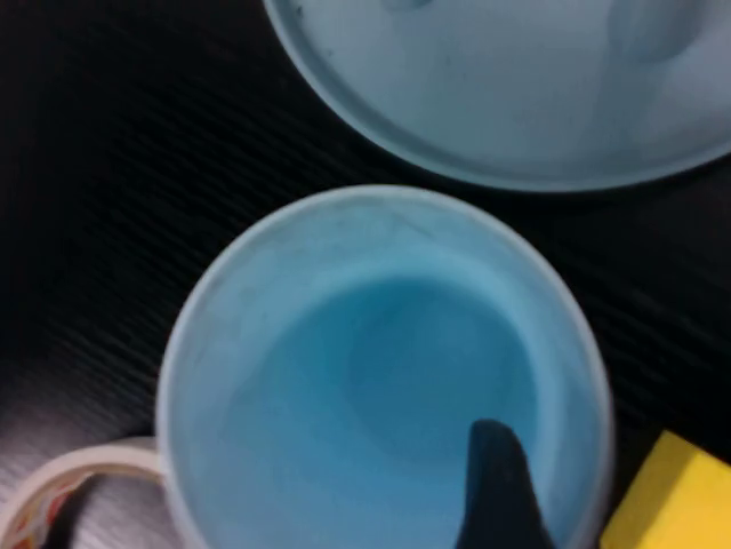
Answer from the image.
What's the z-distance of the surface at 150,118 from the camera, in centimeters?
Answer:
about 23.1cm
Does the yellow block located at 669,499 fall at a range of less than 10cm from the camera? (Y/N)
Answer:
N
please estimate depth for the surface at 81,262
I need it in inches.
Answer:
about 9.1in
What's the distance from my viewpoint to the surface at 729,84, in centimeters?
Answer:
about 20.0cm
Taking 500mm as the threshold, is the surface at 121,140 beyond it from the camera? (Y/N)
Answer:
N
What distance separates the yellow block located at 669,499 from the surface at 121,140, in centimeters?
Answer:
about 19.4cm
